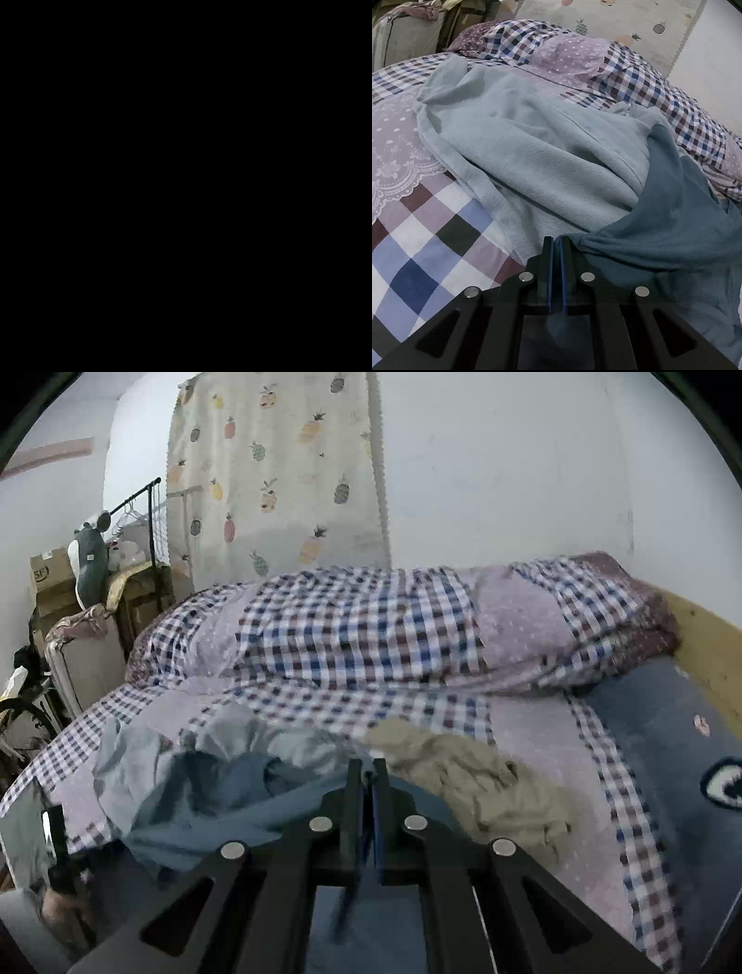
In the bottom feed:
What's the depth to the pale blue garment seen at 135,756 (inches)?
17.5
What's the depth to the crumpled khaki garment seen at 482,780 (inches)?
16.3
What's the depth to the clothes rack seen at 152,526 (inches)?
41.6
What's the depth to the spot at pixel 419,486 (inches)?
33.4
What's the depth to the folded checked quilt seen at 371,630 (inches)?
27.3
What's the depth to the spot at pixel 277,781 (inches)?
15.6
